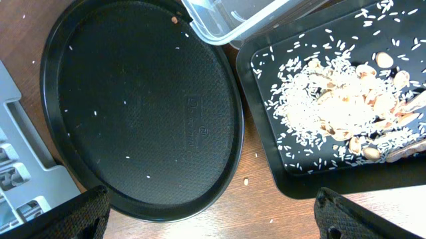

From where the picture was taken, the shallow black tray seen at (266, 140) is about 26.5 cm away.
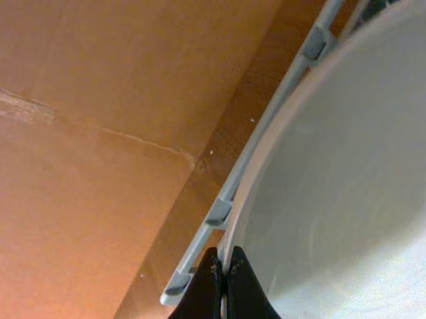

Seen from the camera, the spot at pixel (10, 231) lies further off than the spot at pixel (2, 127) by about 6.3 cm.
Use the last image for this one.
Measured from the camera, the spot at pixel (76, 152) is 37.2 cm away.
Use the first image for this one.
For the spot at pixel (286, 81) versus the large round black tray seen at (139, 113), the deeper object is the large round black tray seen at (139, 113).
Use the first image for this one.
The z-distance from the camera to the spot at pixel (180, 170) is 34.0 cm.
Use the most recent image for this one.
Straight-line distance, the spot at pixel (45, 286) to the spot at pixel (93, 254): 8.6 cm.
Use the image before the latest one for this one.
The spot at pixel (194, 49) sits 28.3 cm from the camera.
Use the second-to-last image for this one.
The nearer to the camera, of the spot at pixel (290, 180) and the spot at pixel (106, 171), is the spot at pixel (290, 180).
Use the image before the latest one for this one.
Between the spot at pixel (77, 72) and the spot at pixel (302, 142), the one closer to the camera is the spot at pixel (302, 142).
